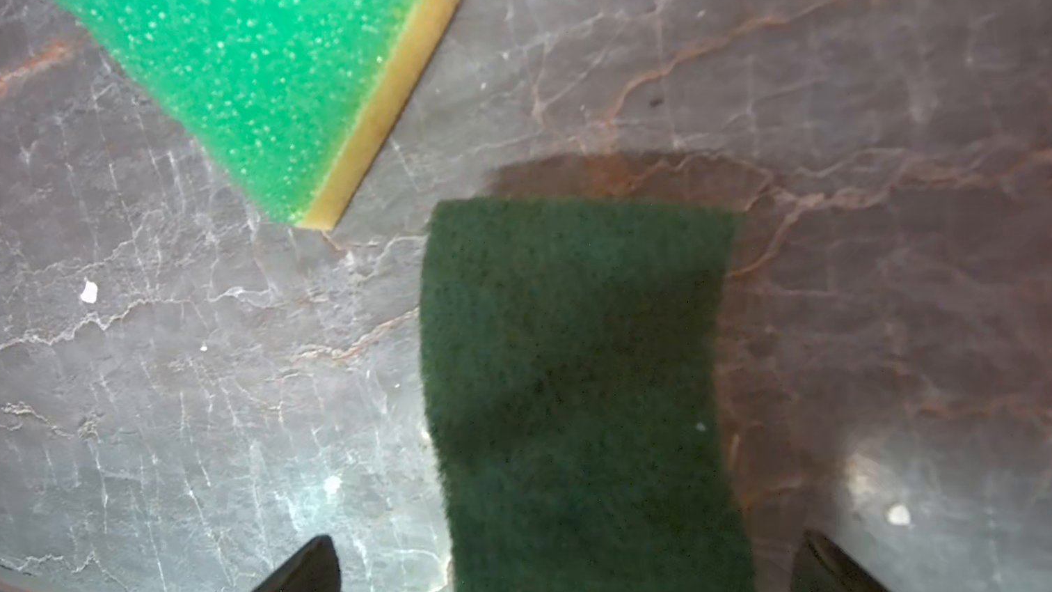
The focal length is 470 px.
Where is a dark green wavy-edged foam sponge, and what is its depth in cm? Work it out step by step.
Position in the image: (602, 562)
Opposite edges: (440, 471), (720, 456)
Span in pixels = √((720 − 440)² + (471 − 456)²) = 280 px
Physical span ≈ 6.3 cm
Depth = focal length × physical span ÷ span in pixels = 470 × 6.3 ÷ 280 = 10.6 cm
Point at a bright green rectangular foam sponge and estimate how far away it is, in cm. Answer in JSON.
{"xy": [259, 2], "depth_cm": 11.1}
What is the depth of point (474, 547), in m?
0.110
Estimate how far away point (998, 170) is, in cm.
9.5
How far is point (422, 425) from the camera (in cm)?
13.6
